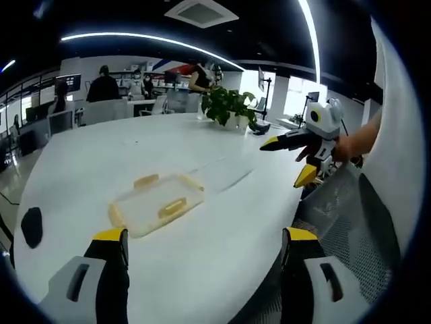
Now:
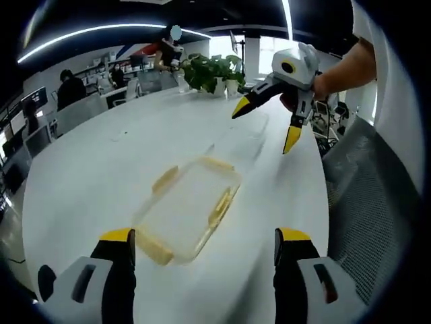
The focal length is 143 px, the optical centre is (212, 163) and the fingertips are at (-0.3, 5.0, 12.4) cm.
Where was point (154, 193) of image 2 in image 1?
[134, 188]
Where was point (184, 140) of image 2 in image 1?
[178, 159]
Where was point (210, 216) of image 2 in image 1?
[159, 211]
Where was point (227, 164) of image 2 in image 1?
[198, 185]
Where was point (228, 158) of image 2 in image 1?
[204, 181]
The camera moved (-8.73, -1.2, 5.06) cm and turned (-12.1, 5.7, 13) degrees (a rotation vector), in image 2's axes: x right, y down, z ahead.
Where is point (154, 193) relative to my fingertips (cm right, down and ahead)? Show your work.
Match in image 1: (134, 188)
Lens distortion: too large to triangulate
Depth ≈ 19.9 cm
Right of the camera ≈ -8.6 cm
Down from the camera ≈ 4.5 cm
From the fingertips = (right, down, depth) − fingertips = (-8.6, 4.5, 19.9) − (-0.3, 5.0, 12.4) = (-8.3, -0.5, 7.5) cm
Would the fingertips close on that exact spot? no
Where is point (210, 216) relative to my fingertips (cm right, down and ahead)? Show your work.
Match in image 1: (159, 211)
Lens distortion: too large to triangulate
Depth ≈ 16.3 cm
Right of the camera ≈ -0.2 cm
Down from the camera ≈ 6.3 cm
From the fingertips = (right, down, depth) − fingertips = (-0.2, 6.3, 16.3) − (-0.3, 5.0, 12.4) = (0.1, 1.3, 3.9) cm
Would the fingertips close on that exact spot? no
